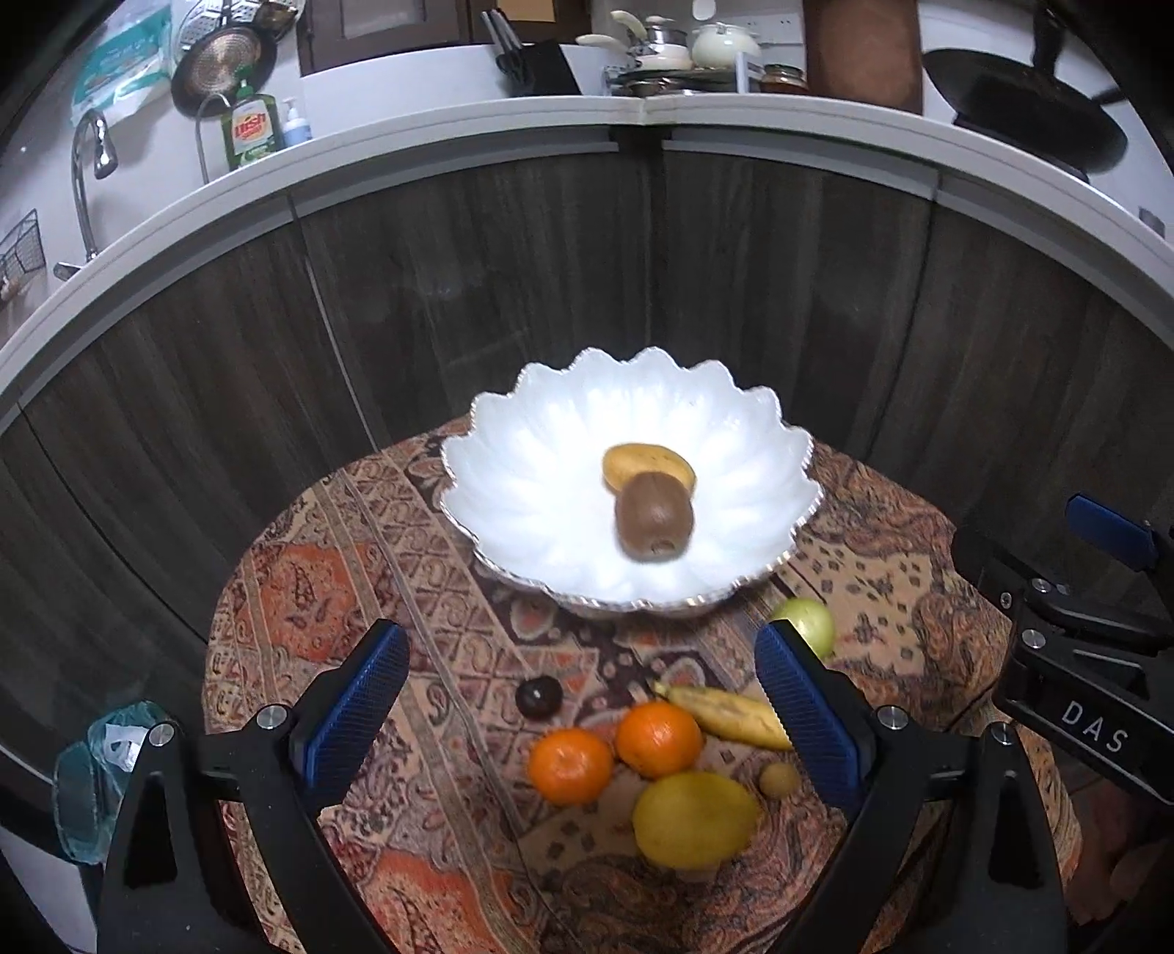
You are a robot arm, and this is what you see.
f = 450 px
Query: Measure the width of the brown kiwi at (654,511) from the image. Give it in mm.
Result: The brown kiwi at (654,511): about 53 mm.
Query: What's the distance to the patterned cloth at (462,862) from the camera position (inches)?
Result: Estimated at 7.2 in.
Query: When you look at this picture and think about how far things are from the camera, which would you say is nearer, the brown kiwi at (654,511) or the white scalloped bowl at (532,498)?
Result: The brown kiwi, I think.
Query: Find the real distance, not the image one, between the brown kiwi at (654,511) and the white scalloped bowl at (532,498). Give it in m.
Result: They're about 0.116 m apart.
